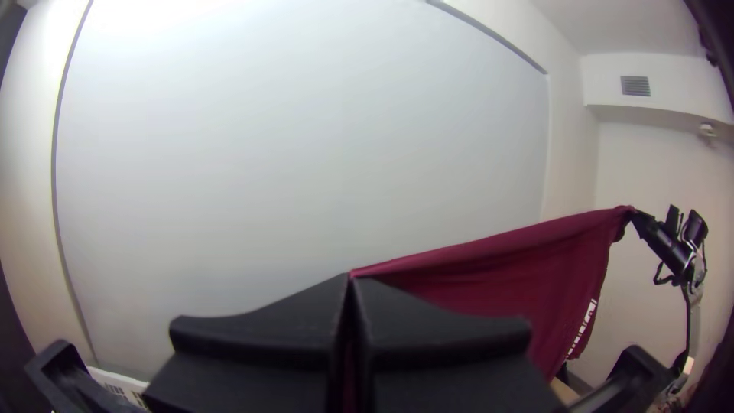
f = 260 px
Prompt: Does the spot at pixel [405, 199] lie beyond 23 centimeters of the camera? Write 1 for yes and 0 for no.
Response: 1

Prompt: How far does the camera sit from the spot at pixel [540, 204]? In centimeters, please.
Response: 66.5

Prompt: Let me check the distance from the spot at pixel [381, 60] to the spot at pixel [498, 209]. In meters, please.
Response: 0.430

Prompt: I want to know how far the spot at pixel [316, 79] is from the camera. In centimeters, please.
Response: 34.1

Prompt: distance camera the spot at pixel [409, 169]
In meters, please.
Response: 0.430

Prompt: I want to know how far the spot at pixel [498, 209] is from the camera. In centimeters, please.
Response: 55.8

